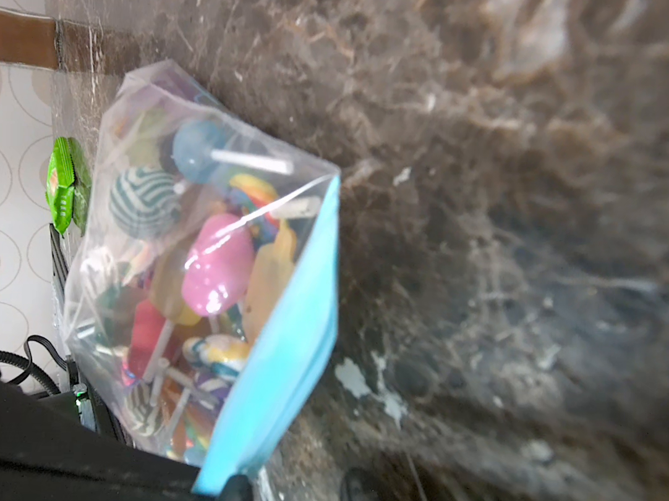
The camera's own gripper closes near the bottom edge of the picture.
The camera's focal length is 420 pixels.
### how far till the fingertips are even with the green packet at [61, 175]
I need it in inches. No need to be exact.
12 inches

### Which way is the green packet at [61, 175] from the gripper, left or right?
left

